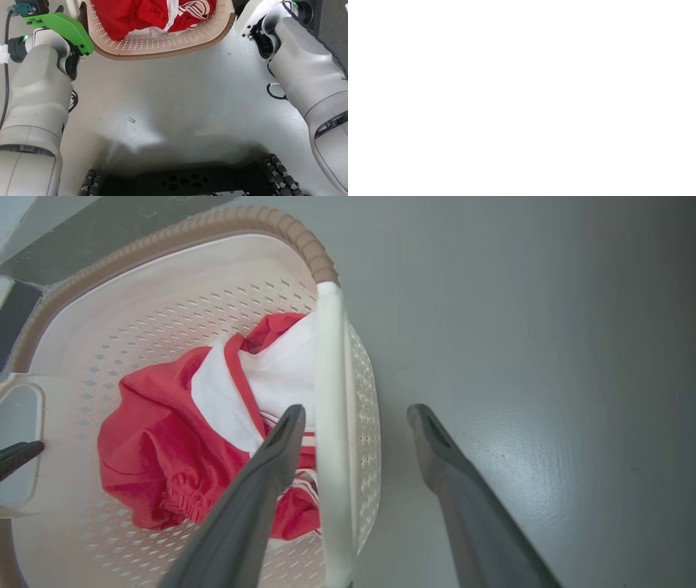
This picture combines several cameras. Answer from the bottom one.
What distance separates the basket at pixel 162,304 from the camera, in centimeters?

20.4cm

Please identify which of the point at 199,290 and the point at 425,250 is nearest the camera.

The point at 199,290

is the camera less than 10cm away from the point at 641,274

No

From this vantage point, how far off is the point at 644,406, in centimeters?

19.9cm

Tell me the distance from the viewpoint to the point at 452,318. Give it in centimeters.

24.8cm

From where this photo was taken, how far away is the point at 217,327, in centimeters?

23.3cm

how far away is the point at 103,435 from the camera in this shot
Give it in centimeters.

21.9cm

